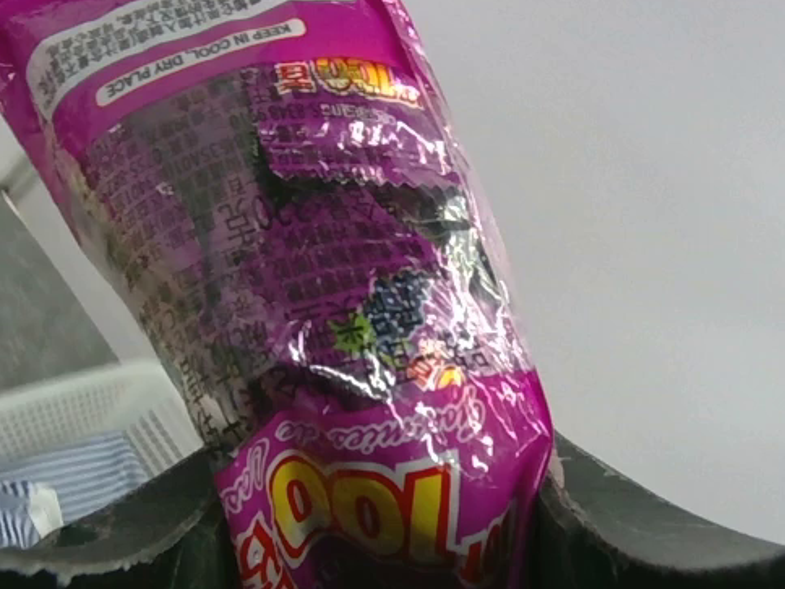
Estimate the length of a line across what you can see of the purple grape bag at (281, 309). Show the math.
Actual size ≈ 5.3 cm
Endpoints: (162, 358), (493, 223)
Size in pixels = sqrt((493 - 162)^2 + (358 - 223)^2) = 357 px
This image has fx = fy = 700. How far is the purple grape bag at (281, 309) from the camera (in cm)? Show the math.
Depth = focal length * actual size / size in pixels = 700 * 5.3 / 357 = 10.4 cm
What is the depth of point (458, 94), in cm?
78.6
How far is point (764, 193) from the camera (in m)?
0.708
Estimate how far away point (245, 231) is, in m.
0.096
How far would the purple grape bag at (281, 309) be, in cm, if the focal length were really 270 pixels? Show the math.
Depth = focal length * actual size / size in pixels = 270 * 5.3 / 357 = 4.0 cm
